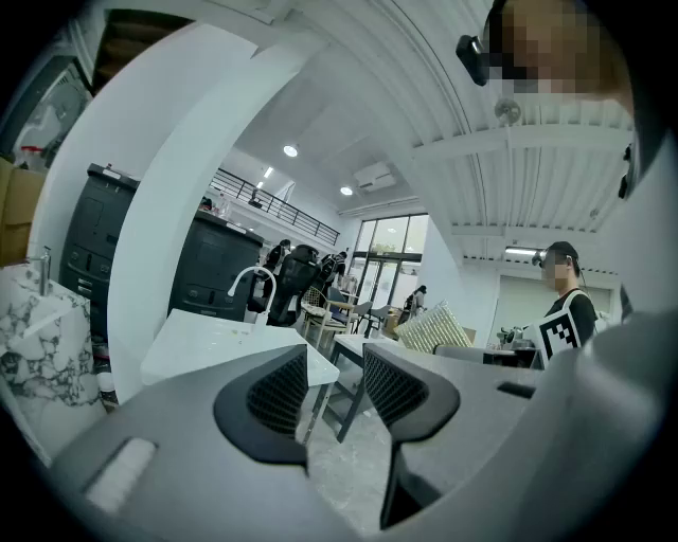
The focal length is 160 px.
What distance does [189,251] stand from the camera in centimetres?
72.4

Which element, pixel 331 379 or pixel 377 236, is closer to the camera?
pixel 331 379

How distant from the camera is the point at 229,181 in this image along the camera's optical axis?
16.007 ft

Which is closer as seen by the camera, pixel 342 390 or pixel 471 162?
pixel 342 390

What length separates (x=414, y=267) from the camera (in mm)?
5671

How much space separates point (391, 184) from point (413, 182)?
431.2cm

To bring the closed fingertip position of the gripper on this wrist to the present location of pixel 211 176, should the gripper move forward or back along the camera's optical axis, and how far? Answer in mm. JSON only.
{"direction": "forward", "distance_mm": 480}

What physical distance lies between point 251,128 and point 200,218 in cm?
581.2

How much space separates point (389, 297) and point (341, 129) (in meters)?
5.973

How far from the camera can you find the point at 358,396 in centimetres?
95.1

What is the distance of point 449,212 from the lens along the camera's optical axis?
98.02 inches

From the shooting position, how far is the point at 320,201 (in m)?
7.333

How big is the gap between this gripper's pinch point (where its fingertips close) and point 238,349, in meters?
0.840

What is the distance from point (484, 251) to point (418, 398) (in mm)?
5118

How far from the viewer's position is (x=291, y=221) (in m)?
6.796

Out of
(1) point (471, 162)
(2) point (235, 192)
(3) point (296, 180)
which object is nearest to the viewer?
(1) point (471, 162)

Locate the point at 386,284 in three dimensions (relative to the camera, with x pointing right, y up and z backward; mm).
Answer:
(1947, -685, -6249)

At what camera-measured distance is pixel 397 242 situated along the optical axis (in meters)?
6.464

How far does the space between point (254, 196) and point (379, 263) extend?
19.263ft

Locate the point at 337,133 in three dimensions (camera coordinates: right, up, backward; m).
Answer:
(-0.011, 4.098, -4.054)

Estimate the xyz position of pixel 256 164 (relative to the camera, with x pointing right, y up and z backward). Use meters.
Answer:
(-3.113, 3.966, -5.143)

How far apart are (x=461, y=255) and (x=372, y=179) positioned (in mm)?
4138

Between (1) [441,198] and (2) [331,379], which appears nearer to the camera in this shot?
(2) [331,379]

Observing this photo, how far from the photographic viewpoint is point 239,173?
5032mm

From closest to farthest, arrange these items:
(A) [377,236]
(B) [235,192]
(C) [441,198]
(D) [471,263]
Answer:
(C) [441,198] → (D) [471,263] → (B) [235,192] → (A) [377,236]

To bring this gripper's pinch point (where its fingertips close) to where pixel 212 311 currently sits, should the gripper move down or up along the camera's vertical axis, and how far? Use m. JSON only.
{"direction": "down", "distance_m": 0.234}

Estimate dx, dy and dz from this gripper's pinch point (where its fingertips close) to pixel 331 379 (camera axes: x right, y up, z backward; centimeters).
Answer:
(-3.7, -43.5, -49.8)
